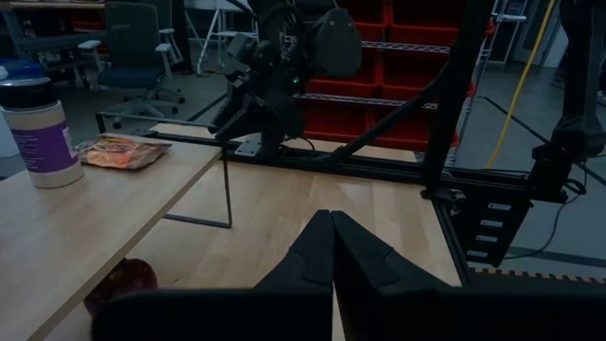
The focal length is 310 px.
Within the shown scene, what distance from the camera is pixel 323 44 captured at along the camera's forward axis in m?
0.39

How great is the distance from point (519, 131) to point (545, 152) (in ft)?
9.72

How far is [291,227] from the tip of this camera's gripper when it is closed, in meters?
0.45

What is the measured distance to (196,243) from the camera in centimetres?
49.4

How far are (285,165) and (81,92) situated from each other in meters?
3.94

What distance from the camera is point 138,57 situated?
9.515 ft

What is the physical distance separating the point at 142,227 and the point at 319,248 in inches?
10.72

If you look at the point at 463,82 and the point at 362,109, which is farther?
the point at 362,109

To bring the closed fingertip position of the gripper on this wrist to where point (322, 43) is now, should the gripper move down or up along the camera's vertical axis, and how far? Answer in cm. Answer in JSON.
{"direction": "up", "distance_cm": 18.5}

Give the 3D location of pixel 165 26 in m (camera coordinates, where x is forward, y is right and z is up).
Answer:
(3.086, -1.420, 1.493)

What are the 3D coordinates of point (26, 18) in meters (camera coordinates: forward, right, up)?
(2.771, -2.531, 1.417)

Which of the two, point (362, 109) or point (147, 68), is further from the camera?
point (147, 68)

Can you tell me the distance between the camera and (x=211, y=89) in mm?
4072

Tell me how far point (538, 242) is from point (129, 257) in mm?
2042

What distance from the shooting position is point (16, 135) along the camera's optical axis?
30.7cm

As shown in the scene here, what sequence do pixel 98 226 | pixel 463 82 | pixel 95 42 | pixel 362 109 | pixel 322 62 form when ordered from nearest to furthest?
1. pixel 98 226
2. pixel 322 62
3. pixel 463 82
4. pixel 362 109
5. pixel 95 42

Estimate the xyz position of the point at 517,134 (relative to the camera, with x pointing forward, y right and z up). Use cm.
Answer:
(291.7, 204.0, 37.6)

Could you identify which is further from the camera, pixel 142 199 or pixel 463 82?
pixel 463 82

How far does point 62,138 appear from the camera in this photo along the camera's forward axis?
32.9cm

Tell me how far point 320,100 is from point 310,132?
20.2cm

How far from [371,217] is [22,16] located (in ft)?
12.18

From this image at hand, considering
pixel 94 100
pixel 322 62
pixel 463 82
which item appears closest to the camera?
pixel 322 62

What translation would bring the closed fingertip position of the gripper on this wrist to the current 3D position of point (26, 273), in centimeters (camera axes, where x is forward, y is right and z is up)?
(13.1, -23.1, -6.0)

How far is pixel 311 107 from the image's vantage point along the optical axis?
1926mm

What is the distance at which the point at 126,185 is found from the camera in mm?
356

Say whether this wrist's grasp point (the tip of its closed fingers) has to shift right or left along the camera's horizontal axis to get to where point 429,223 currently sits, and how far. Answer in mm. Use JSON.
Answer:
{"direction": "right", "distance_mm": 230}

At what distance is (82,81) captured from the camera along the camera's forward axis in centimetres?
366.8
